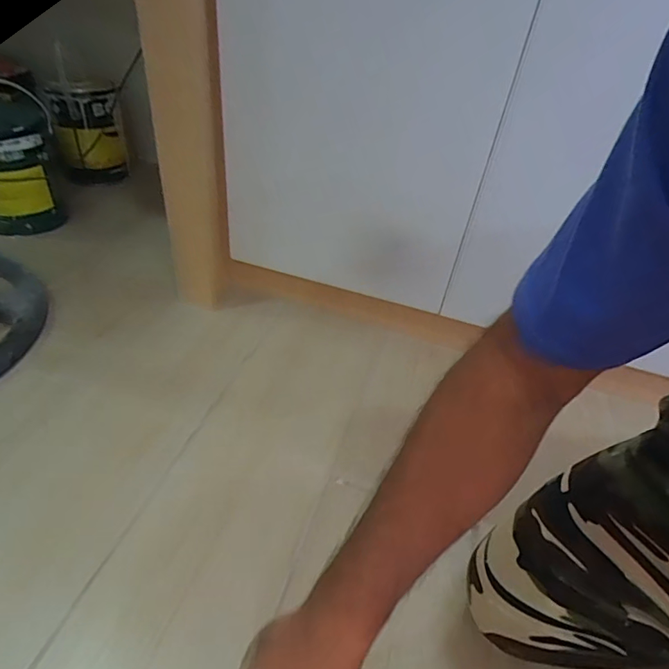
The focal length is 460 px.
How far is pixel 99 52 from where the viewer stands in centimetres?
88.2

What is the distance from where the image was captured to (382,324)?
2.596ft

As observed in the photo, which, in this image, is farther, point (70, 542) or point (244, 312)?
point (244, 312)

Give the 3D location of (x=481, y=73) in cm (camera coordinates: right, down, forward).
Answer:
(17.2, -30.5, 54.3)

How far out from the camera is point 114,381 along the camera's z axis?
704mm

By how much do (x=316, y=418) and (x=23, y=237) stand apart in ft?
2.384

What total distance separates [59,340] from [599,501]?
74.7 cm

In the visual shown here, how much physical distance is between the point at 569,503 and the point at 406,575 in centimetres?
22.3

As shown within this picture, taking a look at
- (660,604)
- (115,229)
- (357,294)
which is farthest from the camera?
(115,229)

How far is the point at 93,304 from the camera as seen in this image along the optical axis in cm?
77.4

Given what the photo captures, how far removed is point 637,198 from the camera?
0.213 metres

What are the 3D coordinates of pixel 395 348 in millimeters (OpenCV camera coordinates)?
(103, 24, 780)

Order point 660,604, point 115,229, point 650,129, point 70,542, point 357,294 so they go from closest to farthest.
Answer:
point 650,129
point 660,604
point 70,542
point 357,294
point 115,229

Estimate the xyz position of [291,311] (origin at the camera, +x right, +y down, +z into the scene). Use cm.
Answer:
(-7.6, -4.1, 83.0)

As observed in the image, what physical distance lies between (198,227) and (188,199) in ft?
0.177

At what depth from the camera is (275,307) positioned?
0.835 meters

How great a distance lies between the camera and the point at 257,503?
22.51 inches

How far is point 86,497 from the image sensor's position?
1.883 ft

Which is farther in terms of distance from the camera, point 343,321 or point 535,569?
point 343,321

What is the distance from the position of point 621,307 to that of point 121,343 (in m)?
0.692

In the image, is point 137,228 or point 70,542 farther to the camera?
point 137,228

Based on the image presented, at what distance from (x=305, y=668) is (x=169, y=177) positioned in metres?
0.618

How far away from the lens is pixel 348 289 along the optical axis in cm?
78.9
